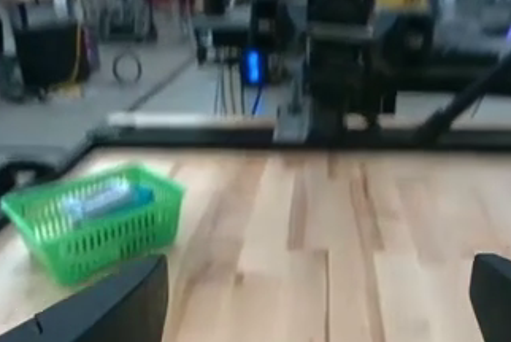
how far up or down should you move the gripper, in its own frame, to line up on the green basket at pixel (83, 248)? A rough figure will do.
You'd move 16 cm down.
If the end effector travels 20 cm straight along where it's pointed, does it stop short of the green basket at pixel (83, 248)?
yep
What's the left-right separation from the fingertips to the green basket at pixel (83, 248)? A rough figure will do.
Estimate: 19 cm left.
